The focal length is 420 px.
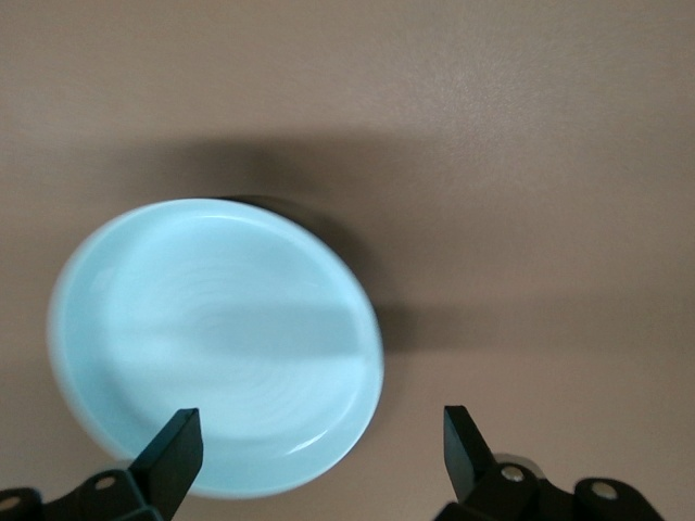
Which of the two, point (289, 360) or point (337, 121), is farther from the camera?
point (289, 360)

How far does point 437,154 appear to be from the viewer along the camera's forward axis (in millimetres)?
206

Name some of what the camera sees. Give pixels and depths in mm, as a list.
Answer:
- plate (217, 347): 240 mm

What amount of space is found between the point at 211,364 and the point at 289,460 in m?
0.075

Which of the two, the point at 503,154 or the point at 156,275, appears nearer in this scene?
the point at 503,154

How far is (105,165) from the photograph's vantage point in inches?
8.57

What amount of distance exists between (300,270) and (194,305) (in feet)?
0.209

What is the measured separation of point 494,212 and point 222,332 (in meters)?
0.161

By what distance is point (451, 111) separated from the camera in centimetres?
20.0

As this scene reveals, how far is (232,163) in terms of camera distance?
0.214 metres

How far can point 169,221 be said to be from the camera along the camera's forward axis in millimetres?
216

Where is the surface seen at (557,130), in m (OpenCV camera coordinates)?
(0.099, -0.063, 0.199)

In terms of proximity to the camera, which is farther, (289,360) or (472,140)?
(289,360)

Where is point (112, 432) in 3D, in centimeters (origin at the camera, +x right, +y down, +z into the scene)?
(-14.3, 10.2, 25.0)

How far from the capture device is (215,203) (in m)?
0.203

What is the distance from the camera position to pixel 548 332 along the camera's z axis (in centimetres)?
22.9

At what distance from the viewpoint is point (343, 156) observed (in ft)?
0.687

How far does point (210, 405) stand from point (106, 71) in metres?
0.189
